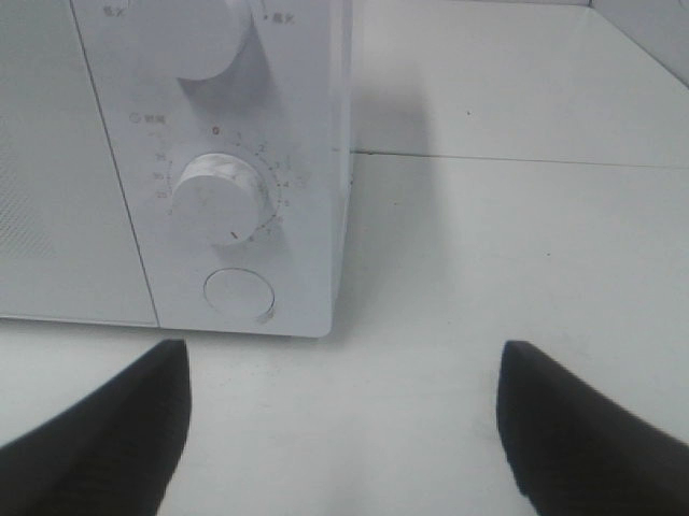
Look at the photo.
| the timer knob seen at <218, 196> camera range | 21.9 cm |
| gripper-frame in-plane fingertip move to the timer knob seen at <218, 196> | left by 5.0 cm; up by 1.0 cm |
